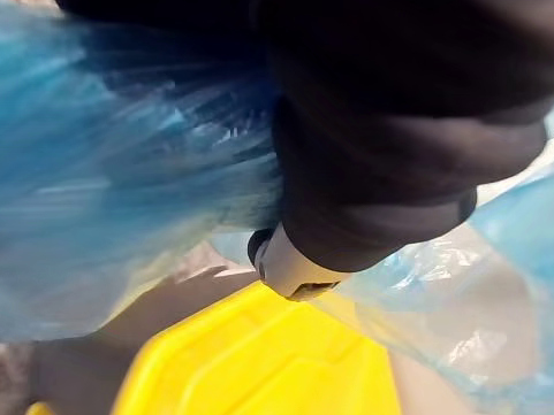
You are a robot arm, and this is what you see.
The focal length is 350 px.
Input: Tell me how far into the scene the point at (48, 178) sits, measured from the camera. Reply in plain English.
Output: The point at (48, 178) appears at a camera distance of 10.1cm.
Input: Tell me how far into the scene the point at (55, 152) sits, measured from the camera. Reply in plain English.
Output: The point at (55, 152) appears at a camera distance of 9.7cm.
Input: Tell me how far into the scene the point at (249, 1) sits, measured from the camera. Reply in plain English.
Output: The point at (249, 1) appears at a camera distance of 6.4cm.
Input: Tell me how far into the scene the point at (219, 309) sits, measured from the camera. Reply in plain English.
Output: The point at (219, 309) appears at a camera distance of 23.6cm.
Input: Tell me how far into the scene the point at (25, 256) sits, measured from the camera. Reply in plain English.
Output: The point at (25, 256) appears at a camera distance of 11.6cm.
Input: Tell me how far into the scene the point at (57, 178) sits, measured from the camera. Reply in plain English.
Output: The point at (57, 178) appears at a camera distance of 10.1cm.
